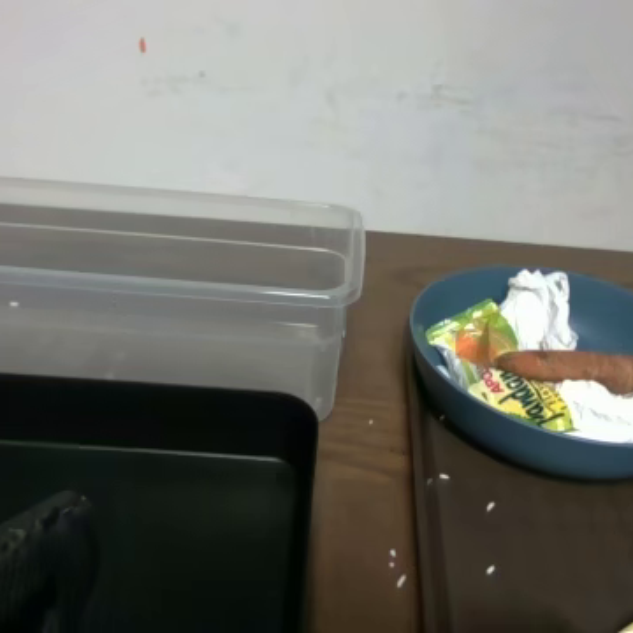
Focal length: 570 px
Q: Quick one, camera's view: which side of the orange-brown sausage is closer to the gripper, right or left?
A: left
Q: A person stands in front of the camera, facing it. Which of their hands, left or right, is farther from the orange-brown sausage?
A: right
